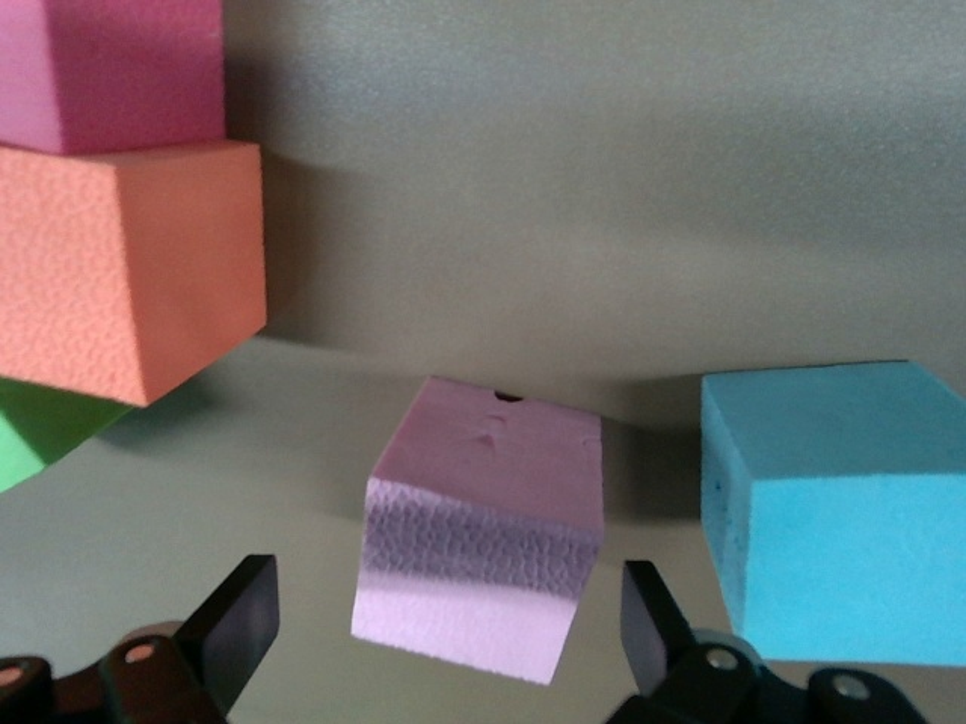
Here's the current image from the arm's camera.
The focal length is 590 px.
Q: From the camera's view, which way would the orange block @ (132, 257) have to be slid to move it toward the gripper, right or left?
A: Right
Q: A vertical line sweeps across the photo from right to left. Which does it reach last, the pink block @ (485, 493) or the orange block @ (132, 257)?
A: The orange block
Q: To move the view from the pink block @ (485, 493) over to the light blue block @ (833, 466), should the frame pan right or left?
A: Right
